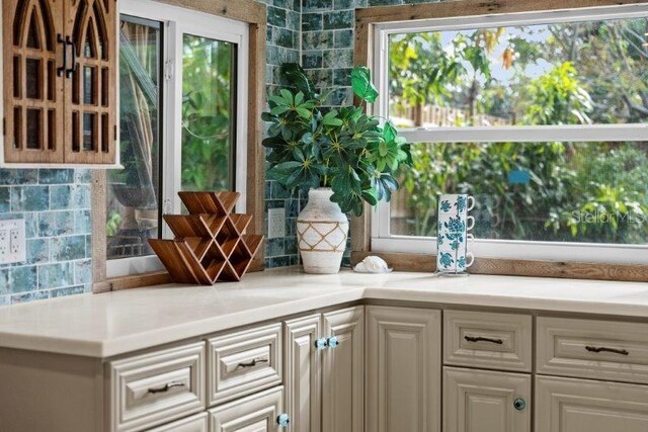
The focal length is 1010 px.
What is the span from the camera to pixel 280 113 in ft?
13.5

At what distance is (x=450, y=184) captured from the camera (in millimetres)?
4340

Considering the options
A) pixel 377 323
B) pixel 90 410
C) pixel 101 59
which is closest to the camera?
pixel 90 410

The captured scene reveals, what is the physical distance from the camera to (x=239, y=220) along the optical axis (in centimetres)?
379

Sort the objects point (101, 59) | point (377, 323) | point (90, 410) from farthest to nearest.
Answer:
point (377, 323)
point (101, 59)
point (90, 410)

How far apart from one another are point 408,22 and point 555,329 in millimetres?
1591

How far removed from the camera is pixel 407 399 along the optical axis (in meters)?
3.63

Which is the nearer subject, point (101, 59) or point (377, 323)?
point (101, 59)

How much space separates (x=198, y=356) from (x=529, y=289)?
1303mm

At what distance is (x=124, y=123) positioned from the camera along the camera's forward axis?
3.62 meters

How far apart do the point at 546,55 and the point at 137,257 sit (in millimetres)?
1835

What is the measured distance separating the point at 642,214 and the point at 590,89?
540 millimetres

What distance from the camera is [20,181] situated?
307 cm

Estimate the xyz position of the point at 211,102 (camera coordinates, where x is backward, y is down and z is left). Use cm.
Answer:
(-407, -46, 46)

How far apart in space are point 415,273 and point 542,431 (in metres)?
0.98

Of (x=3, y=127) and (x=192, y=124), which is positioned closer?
(x=3, y=127)

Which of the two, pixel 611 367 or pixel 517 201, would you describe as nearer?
pixel 611 367

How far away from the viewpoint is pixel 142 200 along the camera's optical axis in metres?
3.72

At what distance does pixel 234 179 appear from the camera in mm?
4223

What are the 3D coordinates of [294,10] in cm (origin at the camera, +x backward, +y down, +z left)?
(-445, -91, 13)

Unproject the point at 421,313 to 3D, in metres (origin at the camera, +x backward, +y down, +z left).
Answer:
(-3.56, 0.34, -0.35)

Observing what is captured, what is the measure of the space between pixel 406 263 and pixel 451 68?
2.81ft

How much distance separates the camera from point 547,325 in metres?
3.36
